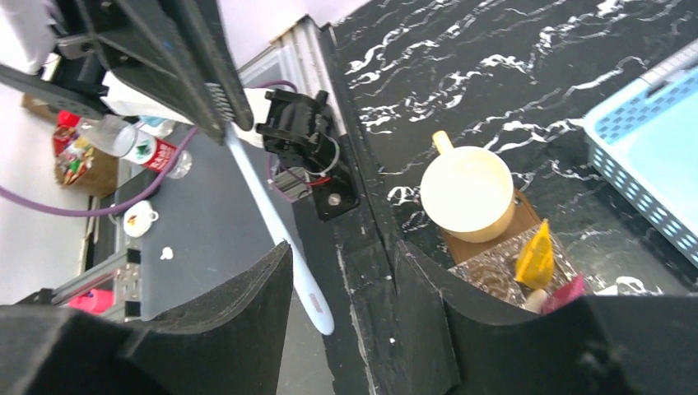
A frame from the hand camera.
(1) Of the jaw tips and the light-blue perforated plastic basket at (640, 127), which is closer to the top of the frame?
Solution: the light-blue perforated plastic basket at (640, 127)
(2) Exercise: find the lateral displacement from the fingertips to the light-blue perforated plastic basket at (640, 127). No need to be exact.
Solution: right: 318 mm
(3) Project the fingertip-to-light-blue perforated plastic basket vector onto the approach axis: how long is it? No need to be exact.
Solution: about 219 mm
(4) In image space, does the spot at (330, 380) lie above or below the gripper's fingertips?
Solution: below
